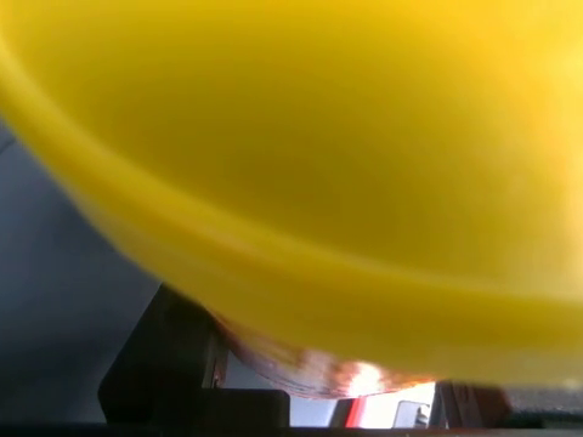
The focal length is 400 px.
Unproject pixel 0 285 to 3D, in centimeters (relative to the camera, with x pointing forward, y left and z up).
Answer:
(23.7, 17.3, -4.0)

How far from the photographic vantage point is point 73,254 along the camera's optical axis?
0.838 ft

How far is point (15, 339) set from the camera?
0.224 meters

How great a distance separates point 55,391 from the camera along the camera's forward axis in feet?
0.705

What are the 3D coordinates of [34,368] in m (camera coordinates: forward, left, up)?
(0.218, 0.141, -0.083)

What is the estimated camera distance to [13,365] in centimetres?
21.7

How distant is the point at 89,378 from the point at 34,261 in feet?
0.269

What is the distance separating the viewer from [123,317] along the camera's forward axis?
0.795 ft

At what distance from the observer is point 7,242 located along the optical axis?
0.250m

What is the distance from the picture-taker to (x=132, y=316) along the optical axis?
244 millimetres

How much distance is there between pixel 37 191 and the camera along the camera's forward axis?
271mm

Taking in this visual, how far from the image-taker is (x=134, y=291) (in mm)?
252

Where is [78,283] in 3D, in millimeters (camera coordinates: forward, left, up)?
(247, 132, -40)
